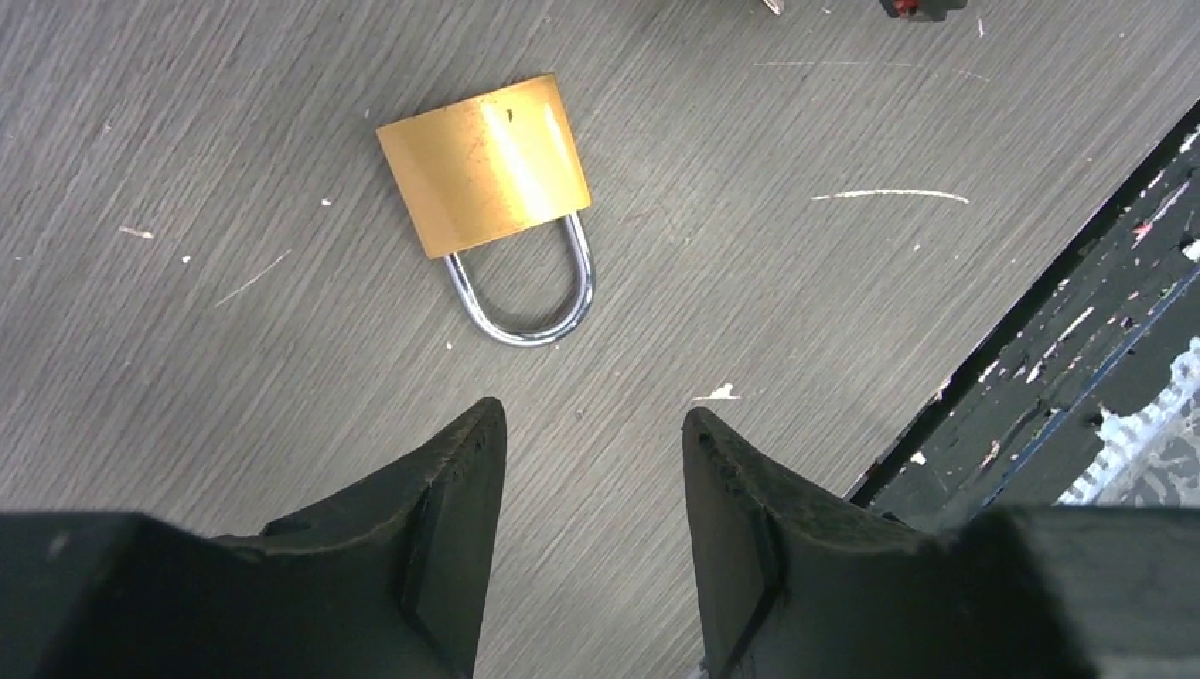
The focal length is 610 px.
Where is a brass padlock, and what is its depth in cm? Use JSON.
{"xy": [481, 154], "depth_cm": 21.8}
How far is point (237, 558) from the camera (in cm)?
4.4
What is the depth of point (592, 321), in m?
0.27
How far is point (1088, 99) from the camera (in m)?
0.28
